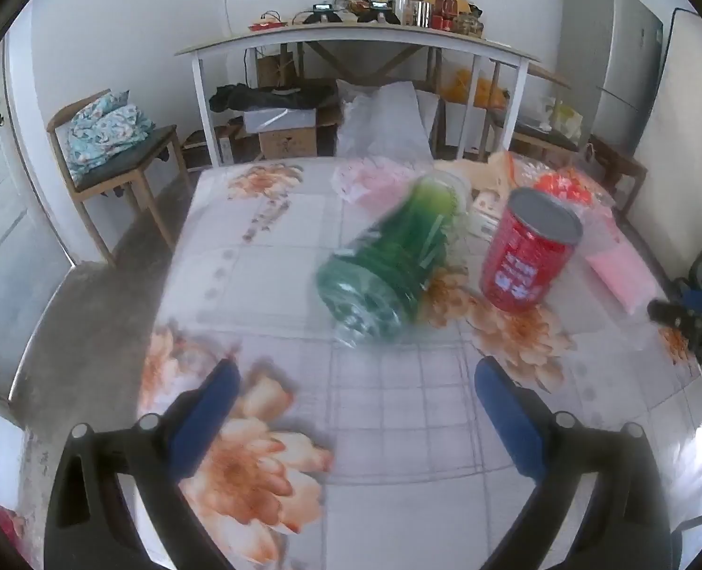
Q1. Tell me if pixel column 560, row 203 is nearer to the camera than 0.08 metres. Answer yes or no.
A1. no

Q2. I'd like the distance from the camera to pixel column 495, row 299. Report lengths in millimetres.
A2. Somewhere near 222 millimetres.

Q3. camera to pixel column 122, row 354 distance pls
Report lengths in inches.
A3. The camera is 26.8 inches from pixel column 122, row 354.

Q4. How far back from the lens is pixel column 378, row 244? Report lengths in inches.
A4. Its depth is about 7.2 inches.

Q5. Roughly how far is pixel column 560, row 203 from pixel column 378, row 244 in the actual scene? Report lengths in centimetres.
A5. That's roughly 16.0 centimetres.

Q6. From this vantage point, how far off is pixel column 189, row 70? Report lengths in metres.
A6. Pixel column 189, row 70 sits about 1.212 metres away.

